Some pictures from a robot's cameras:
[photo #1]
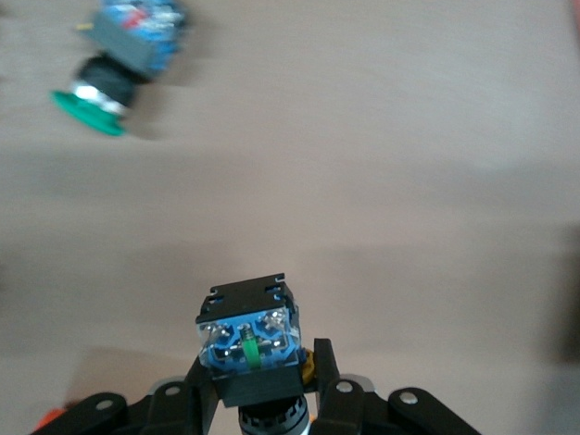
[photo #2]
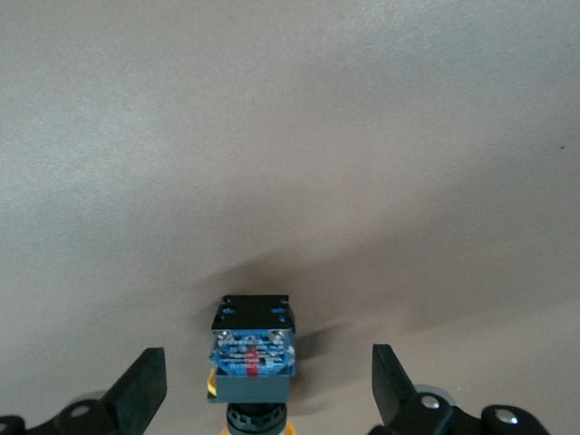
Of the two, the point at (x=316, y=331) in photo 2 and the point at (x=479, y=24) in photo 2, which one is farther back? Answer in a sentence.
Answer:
Of the point at (x=316, y=331) in photo 2 and the point at (x=479, y=24) in photo 2, the one with the larger depth is the point at (x=316, y=331) in photo 2.
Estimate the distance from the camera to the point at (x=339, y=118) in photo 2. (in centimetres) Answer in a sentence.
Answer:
The distance from the camera to the point at (x=339, y=118) in photo 2 is 14.6 cm.
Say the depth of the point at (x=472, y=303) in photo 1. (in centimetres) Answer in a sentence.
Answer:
The z-distance from the camera to the point at (x=472, y=303) in photo 1 is 25.9 cm.
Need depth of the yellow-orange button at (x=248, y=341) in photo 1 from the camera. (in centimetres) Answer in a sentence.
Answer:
Looking through the camera, the yellow-orange button at (x=248, y=341) in photo 1 is about 13.3 cm away.
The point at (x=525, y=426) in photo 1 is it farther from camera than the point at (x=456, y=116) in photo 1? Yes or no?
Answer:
yes
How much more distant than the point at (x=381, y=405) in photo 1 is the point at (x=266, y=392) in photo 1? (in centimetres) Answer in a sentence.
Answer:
Taking the point at (x=381, y=405) in photo 1 as the reference, the point at (x=266, y=392) in photo 1 is farther away by 2.3 cm.
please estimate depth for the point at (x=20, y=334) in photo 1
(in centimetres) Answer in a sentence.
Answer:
The point at (x=20, y=334) in photo 1 sits 24.5 cm from the camera.
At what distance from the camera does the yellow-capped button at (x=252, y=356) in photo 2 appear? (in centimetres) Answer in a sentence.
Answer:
The yellow-capped button at (x=252, y=356) in photo 2 lies at roughly 15.2 cm from the camera.
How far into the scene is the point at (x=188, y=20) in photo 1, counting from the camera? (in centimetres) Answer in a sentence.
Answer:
The depth of the point at (x=188, y=20) in photo 1 is 20.3 cm.
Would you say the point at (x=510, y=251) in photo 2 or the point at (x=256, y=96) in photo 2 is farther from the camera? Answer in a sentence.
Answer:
When the point at (x=510, y=251) in photo 2 and the point at (x=256, y=96) in photo 2 are compared by camera distance, the farther is the point at (x=510, y=251) in photo 2.
